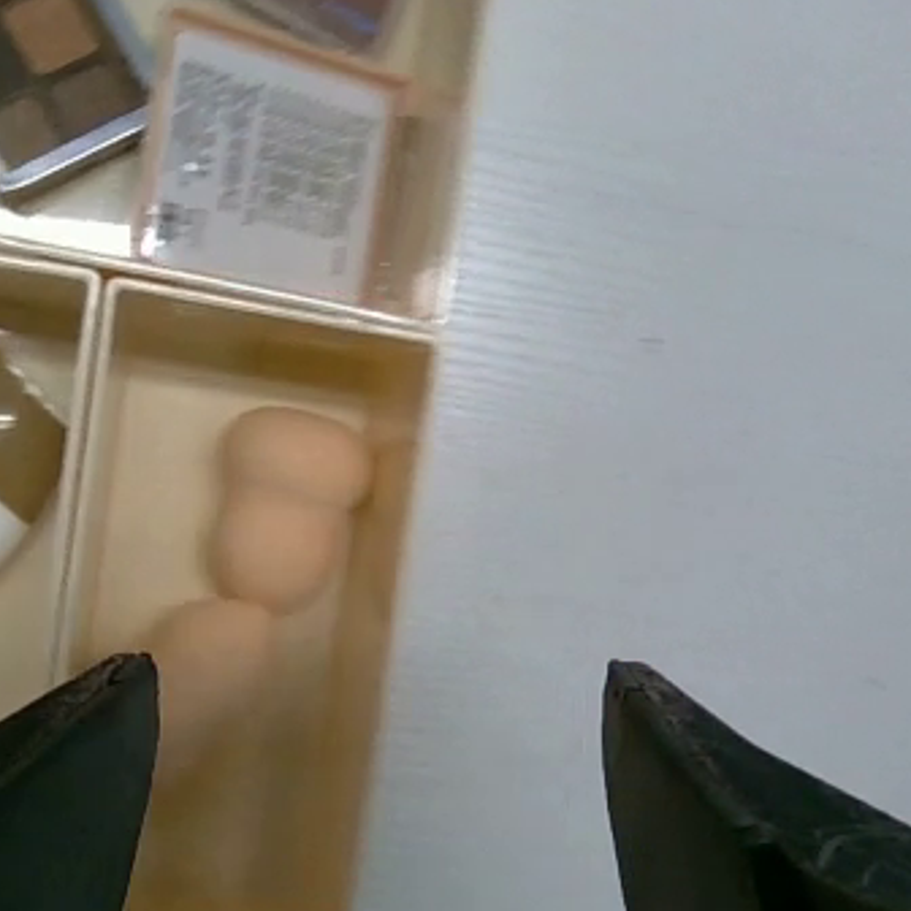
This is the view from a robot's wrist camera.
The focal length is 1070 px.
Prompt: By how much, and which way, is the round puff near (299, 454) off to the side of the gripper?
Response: 2.4 cm left.

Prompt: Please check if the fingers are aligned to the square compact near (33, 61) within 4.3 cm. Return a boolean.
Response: False

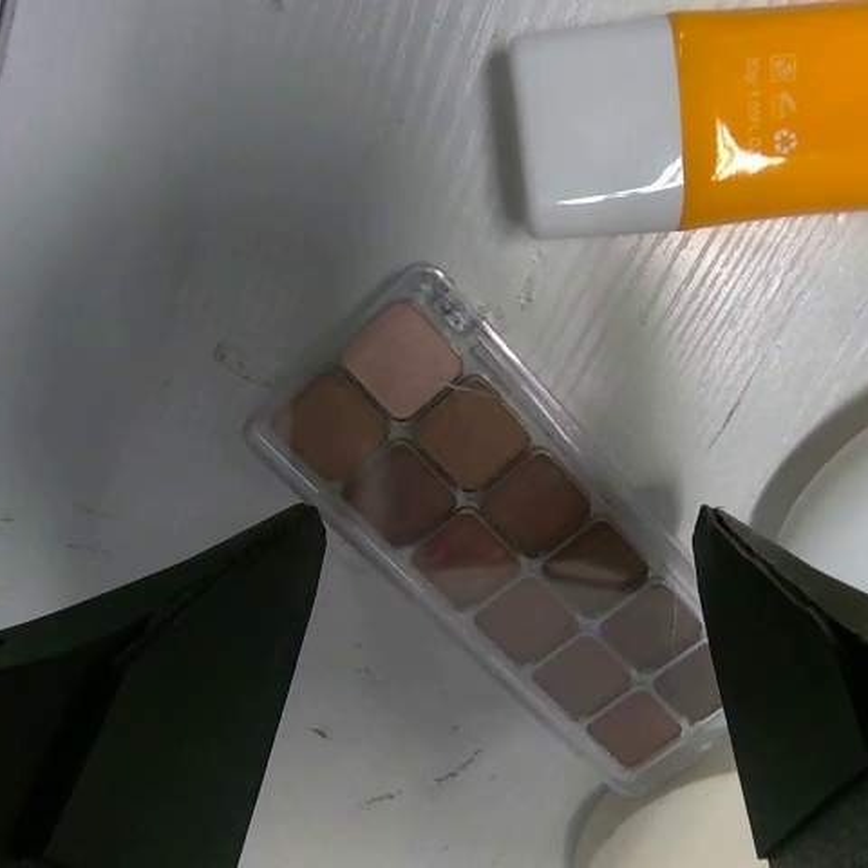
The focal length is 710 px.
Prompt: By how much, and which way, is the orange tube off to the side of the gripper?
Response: 5.6 cm right.

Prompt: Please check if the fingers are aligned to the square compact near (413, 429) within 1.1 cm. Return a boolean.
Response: False

